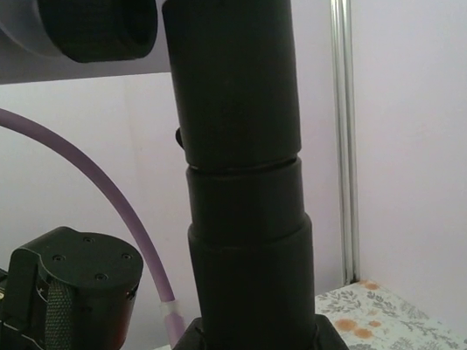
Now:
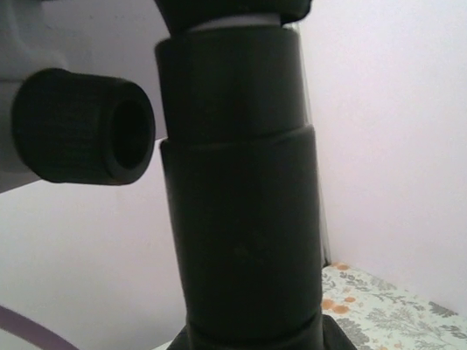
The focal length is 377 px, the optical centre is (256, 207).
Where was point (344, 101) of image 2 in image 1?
[392, 106]
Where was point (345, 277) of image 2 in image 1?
[372, 297]
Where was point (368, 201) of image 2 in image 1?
[408, 218]
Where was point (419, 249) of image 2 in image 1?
[460, 279]
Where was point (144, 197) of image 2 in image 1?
[167, 189]
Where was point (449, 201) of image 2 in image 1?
out of view
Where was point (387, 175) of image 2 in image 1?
[433, 192]
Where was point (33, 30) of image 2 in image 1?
out of view
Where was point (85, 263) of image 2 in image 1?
hidden
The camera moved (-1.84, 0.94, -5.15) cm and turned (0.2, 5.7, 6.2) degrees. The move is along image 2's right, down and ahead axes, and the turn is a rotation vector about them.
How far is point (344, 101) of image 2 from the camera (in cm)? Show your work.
In image 1: (392, 106)
Lens distortion: small
Corrected for the turn = (392, 106) rotated by (-0.2, -5.7, -6.2) degrees = (340, 99)
Shift in x = 340 - 344 = -4 px, too small to triangulate
Depth by eye ≈ 77.4 cm
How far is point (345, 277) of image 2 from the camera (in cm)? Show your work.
In image 1: (372, 297)
Lens distortion: small
Corrected for the turn = (372, 297) rotated by (-0.2, -5.7, -6.2) degrees = (341, 285)
Shift in y = 285 - 277 = 8 px, too small to triangulate
Depth by eye ≈ 88.1 cm
